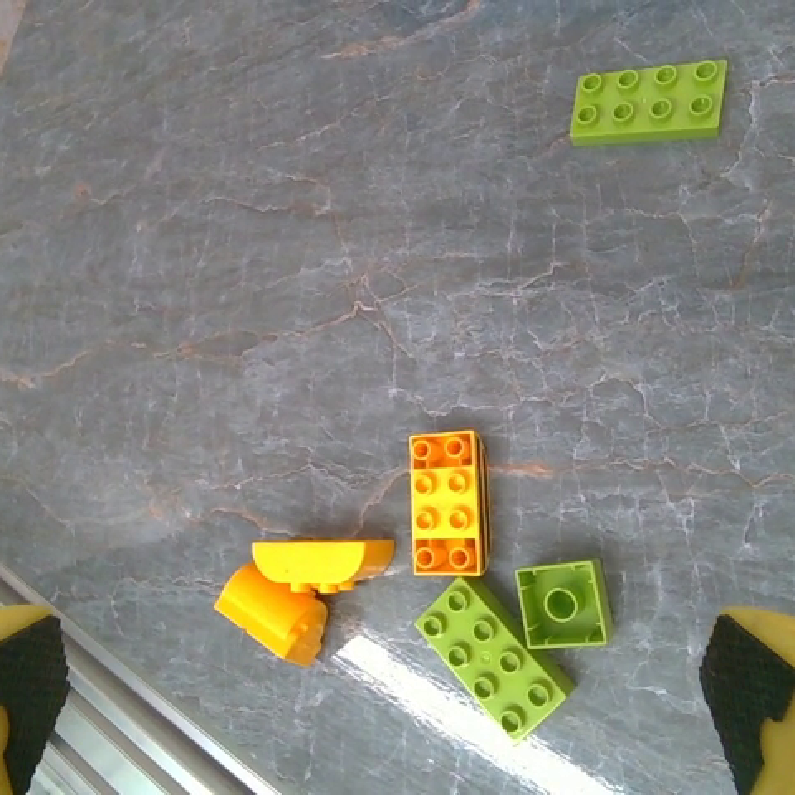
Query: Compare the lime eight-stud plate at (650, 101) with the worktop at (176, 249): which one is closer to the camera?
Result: The lime eight-stud plate is the nearer one.
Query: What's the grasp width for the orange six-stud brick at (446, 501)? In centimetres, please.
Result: About 3.4 cm, judging by the image.
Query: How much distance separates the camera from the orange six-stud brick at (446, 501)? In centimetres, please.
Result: It's 29.0 cm away.
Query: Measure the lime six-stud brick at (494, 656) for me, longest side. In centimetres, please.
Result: Best guess, 6.3 cm.
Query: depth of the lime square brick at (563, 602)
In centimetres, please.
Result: Estimated at 26.5 cm.
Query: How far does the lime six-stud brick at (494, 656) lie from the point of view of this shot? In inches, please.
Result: About 10.6 in.
